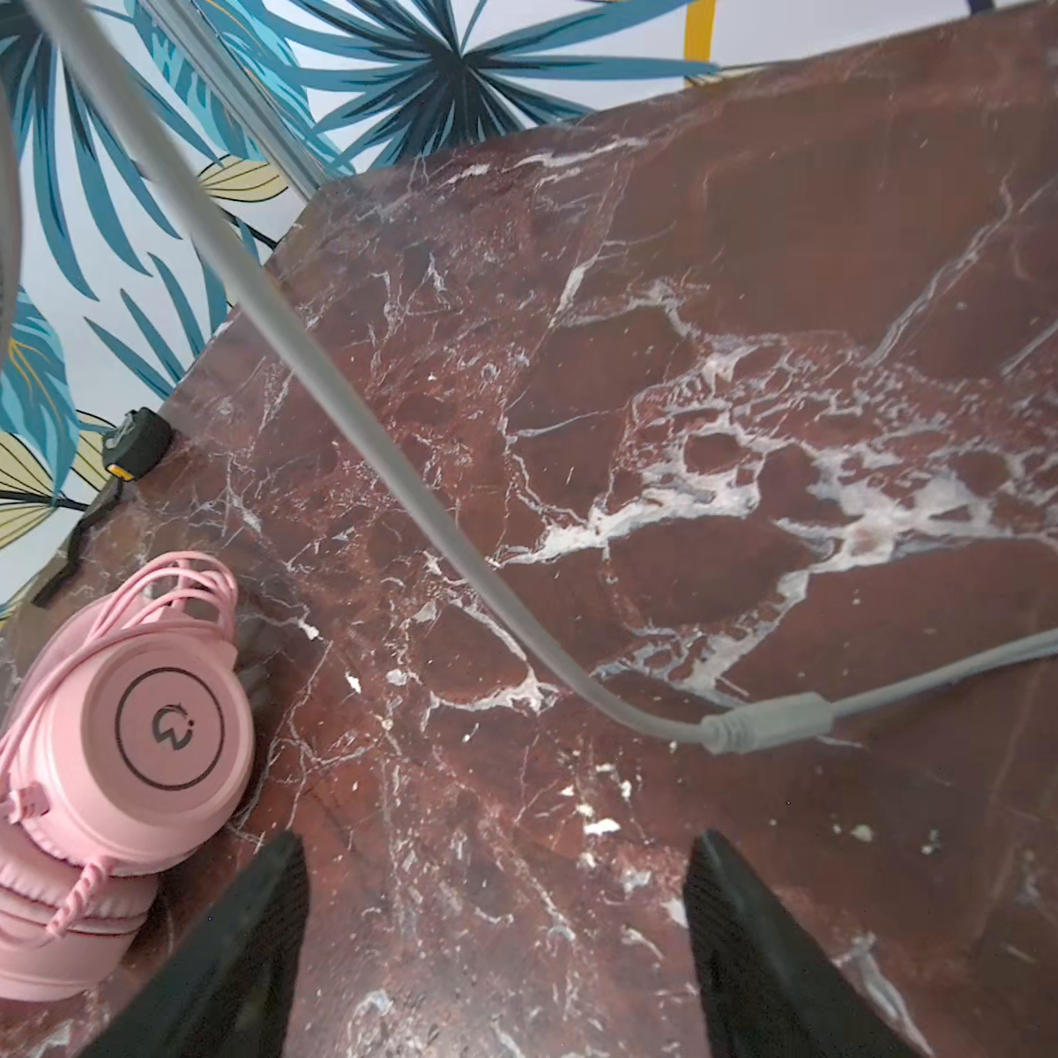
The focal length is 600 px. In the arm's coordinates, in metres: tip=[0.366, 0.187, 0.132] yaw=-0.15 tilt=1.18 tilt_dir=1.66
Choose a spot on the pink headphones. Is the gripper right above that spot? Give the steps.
Pink headphones: pixel (108, 780)
Going straight down, the gripper lands at: (684, 924)
Error right in the image ≈ -0.201 m
Error up in the image ≈ 0.051 m
Image right, in the arm's axes = (cos(yaw), sin(yaw)) = (cos(-0.15), sin(-0.15)) = (0.989, -0.149)
Image up, in the arm's axes = (-sin(yaw), cos(yaw)) = (0.149, 0.989)
Move = error right * image right + error up * image up = -0.201 * (0.989, -0.149) + 0.051 * (0.149, 0.989) = (-0.191, 0.080) m
Target = tip + move = (0.366, 0.187) + (-0.191, 0.080) = (0.175, 0.267) m
Distance to move = sqrt((-0.191)^2 + 0.080^2) = 0.207 m
Lined up (within 0.02 m)? 0.207 >= 0.02, so no
